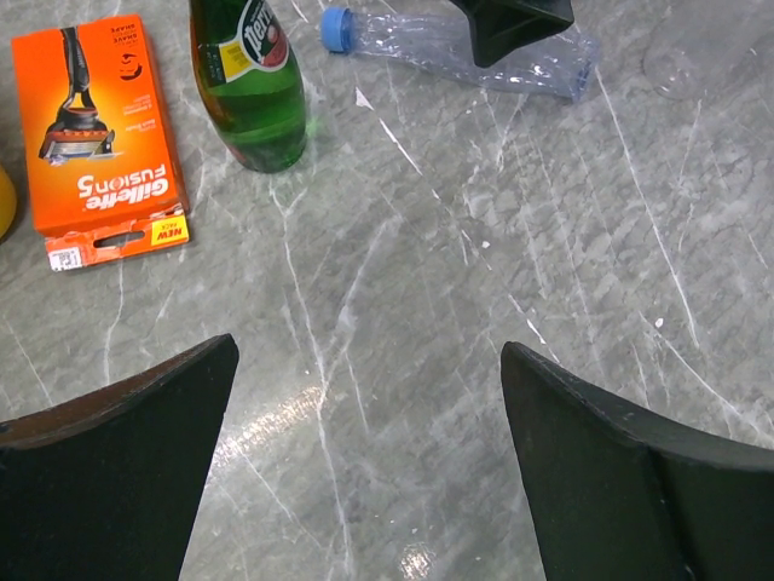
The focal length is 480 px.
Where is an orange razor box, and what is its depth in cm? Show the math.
Position in the image: (109, 200)
Edge pixels: (27, 156), (168, 125)
Apparent size = sqrt((168 - 27)**2 + (156 - 125)**2) = 144 px
Physical size ~ 10.2 cm
Depth = focal length * physical size / apparent size = 480 * 10.2 / 144 = 34.0 cm
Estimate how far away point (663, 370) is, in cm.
34.4
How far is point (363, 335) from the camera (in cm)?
34.2
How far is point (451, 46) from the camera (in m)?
0.418
